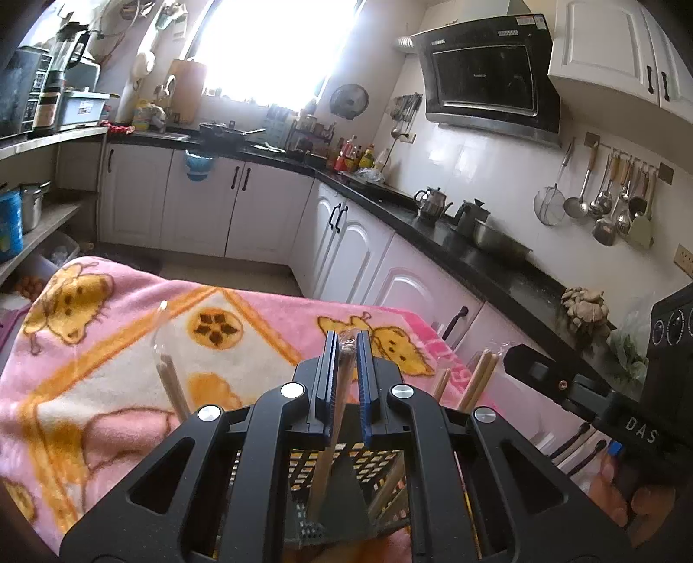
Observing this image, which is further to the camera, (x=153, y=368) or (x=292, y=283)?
(x=292, y=283)

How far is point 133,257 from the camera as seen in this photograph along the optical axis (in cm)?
118.6

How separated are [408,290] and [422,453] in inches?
28.56

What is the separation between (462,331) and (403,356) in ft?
0.627

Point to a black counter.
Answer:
(498,260)

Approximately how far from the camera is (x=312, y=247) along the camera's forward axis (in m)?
1.395

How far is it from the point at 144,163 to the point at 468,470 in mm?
1572

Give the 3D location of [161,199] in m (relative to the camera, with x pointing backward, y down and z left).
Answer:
(-1.143, -0.409, 0.991)

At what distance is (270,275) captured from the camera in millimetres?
1604

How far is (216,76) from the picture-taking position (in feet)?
4.427

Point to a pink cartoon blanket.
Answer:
(108,390)

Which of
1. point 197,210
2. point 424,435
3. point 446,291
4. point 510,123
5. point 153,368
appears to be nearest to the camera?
point 424,435

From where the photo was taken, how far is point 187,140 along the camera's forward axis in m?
1.101

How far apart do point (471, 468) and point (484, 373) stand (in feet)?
0.295

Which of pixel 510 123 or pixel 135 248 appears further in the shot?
pixel 135 248

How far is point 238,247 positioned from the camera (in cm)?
149.3

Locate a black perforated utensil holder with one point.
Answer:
[299, 516]

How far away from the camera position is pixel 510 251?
0.806 meters

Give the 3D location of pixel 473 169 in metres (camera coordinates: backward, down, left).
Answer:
(-1.171, -0.544, -0.649)

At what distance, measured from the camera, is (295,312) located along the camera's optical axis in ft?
1.583
